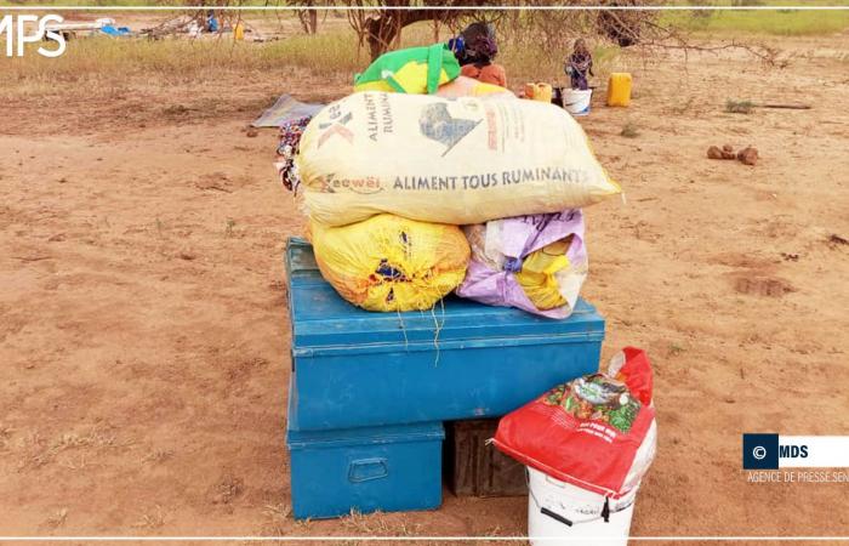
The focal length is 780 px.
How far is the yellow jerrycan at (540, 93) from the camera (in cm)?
890.6
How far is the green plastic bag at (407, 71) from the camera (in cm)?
273.4
